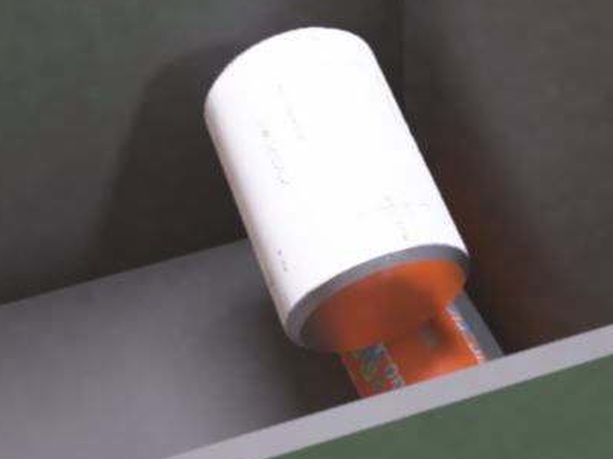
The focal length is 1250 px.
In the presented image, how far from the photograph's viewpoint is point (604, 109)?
1.321 ft

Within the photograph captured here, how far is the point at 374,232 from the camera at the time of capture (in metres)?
0.44

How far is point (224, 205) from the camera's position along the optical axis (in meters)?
0.60

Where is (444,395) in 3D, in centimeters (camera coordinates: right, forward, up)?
(2.9, 26.5, -3.5)

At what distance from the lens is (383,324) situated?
1.580 feet

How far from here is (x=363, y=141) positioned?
46.2cm

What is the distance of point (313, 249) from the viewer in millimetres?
446

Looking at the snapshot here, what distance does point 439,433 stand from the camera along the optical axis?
10.62 inches

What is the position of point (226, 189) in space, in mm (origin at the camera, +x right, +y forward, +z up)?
(-38, 598, 19)

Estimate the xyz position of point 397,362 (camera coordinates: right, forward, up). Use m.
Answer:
(0.036, 0.494, -0.052)

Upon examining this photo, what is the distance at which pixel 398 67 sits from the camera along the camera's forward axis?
1.917ft

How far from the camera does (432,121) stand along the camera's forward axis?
568 millimetres
